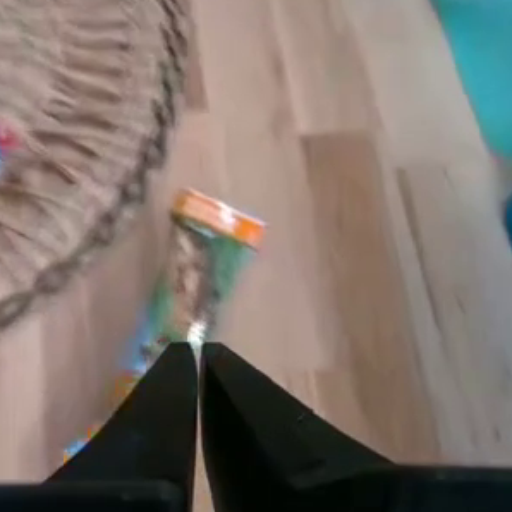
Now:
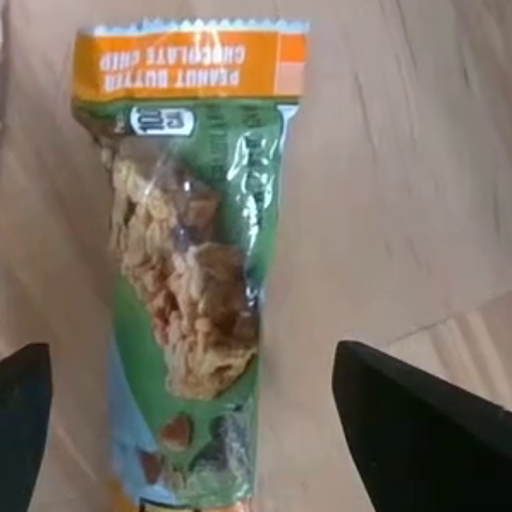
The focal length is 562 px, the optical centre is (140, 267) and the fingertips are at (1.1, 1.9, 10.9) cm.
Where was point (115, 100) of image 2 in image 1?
[187, 217]
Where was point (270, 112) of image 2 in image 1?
[242, 245]
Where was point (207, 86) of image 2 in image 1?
[221, 225]
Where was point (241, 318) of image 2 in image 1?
[207, 307]
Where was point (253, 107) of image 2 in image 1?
[237, 241]
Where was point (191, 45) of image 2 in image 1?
[220, 209]
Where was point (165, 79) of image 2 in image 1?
[207, 216]
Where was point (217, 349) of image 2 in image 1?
[192, 315]
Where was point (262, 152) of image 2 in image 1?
[236, 257]
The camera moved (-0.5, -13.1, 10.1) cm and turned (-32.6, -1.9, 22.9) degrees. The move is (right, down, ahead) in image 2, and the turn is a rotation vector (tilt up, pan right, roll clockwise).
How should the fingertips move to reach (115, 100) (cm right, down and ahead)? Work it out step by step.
In image 1: (187, 217)
Lens distortion: small
Corrected for the turn = (187, 217) rotated by (32.6, 1.9, -22.9) degrees = (115, -182)
Disparity in y = -182 − 100 = -282 px
Pixels from centre = -182 − 267 = -449 px
Depth = (focal length × move down − pixels from centre × move ahead) / disparity = (562 × (-13.1) − (-449) × 10.1) / (-282) = (-7362.2 − (-4534.9)) / (-282) = -2827.3 / (-282) = 10.0 cm
Right of the camera = (x − centre x) × depth / focal length = (115 − 140) × 10.0 / 562 = -0.4 cm
Down from the camera = (y − centre y) × depth / focal length = (100 − 267) × 10.0 / 562 = -3.0 cm
From the fingertips = (right, down, depth) − fingertips = (-0.4, -3.0, 10.0) − (1.1, 1.9, 10.9) = (-1.5, -4.9, -0.9) cm
If I closed now, would that point be between the fingertips? no
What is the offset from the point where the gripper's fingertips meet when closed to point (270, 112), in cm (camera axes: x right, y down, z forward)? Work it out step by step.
In image 1: (242, 245)
Lens distortion: small
Corrected for the turn = (242, 245) rotated by (32.6, 1.9, -22.9) degrees = (192, -173)
Disparity in y = -173 − 112 = -285 px
Pixels from centre = -173 − 267 = -440 px
Depth = (focal length × move down − pixels from centre × move ahead) / disparity = (562 × (-13.1) − (-440) × 10.1) / (-285) = (-7362.2 − (-4444)) / (-285) = -2918.2 / (-285) = 10.2 cm
Right of the camera = (x − centre x) × depth / focal length = (270 − 140) × 10.2 / 562 = 2.4 cm
Down from the camera = (y − centre y) × depth / focal length = (112 − 267) × 10.2 / 562 = -2.8 cm
From the fingertips = (right, down, depth) − fingertips = (2.4, -2.8, 10.2) − (1.1, 1.9, 10.9) = (1.3, -4.7, -0.7) cm
If I closed now, would that point be between the fingertips? no
